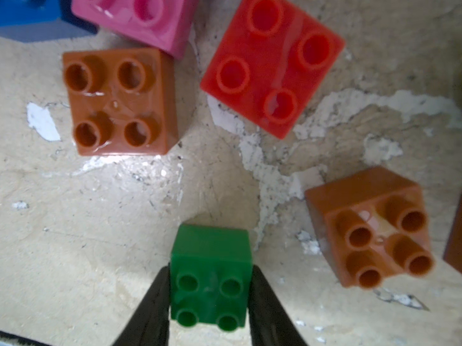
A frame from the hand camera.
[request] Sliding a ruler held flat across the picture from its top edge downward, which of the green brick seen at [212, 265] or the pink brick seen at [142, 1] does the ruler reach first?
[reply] the pink brick
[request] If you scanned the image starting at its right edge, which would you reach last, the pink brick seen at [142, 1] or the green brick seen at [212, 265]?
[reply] the pink brick
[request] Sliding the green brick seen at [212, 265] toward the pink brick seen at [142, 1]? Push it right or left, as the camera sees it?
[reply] left
